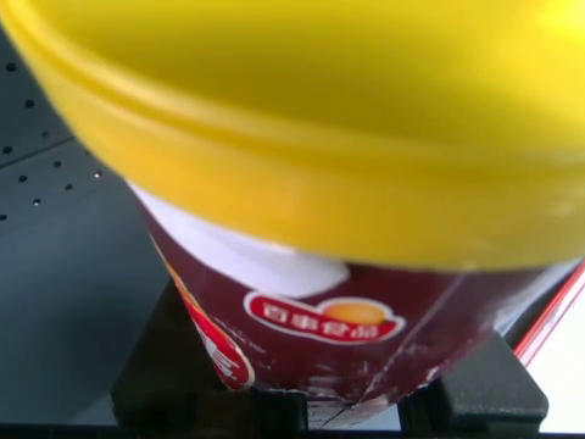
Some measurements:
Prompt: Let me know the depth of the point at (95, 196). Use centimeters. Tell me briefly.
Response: From the lens, the point at (95, 196) is about 29.6 centimeters away.

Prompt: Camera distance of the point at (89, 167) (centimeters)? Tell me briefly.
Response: The range from the camera to the point at (89, 167) is 28.7 centimeters.

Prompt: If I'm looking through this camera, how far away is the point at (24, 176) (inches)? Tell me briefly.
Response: The z-distance from the camera to the point at (24, 176) is 10.2 inches.

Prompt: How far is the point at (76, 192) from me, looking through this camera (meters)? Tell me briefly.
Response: The range from the camera to the point at (76, 192) is 0.288 meters.

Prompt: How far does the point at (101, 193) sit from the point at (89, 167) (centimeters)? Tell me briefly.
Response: The estimated distance from the point at (101, 193) to the point at (89, 167) is 2.2 centimeters.

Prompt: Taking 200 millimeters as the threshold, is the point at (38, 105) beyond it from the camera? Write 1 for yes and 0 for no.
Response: 1

